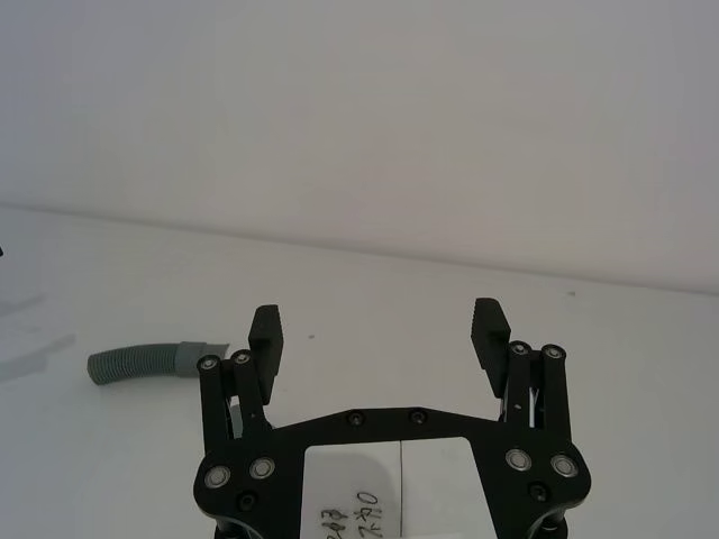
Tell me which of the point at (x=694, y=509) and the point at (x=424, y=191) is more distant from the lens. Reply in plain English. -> Looking at the point at (x=694, y=509) and the point at (x=424, y=191), the one further back is the point at (x=424, y=191).
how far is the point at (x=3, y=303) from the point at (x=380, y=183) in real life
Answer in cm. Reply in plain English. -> The straight-line distance between the point at (x=380, y=183) and the point at (x=3, y=303) is 35.7 centimeters.
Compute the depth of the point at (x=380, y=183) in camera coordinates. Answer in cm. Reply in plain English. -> From where the picture was taken, the point at (x=380, y=183) is about 44.0 centimeters away.
